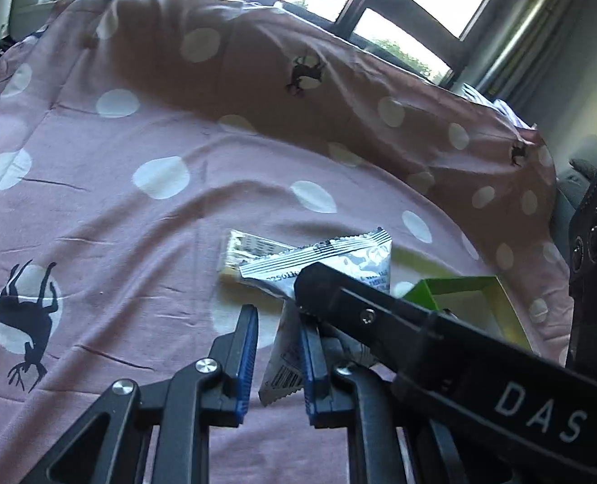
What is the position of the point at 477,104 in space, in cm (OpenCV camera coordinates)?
(48.3, -36.6, 56.0)

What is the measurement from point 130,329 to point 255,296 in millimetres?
110

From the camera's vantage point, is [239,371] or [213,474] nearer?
[239,371]

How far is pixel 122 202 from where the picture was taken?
0.223m

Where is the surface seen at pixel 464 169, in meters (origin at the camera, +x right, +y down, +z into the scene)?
(0.388, -0.168, 0.548)

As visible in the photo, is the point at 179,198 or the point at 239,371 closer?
the point at 239,371

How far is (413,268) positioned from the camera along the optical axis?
364mm

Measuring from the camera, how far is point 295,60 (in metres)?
0.424

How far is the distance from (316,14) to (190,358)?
50.32 inches

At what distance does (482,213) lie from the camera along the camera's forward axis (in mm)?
601

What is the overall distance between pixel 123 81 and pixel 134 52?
6.0cm

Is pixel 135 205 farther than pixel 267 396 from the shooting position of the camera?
Yes

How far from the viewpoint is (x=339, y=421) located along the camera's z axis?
66mm

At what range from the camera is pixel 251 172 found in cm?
34.3

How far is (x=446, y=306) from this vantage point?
0.325 metres

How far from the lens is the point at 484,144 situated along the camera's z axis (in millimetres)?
556

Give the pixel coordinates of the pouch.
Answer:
(329, 261)

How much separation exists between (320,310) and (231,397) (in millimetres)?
44
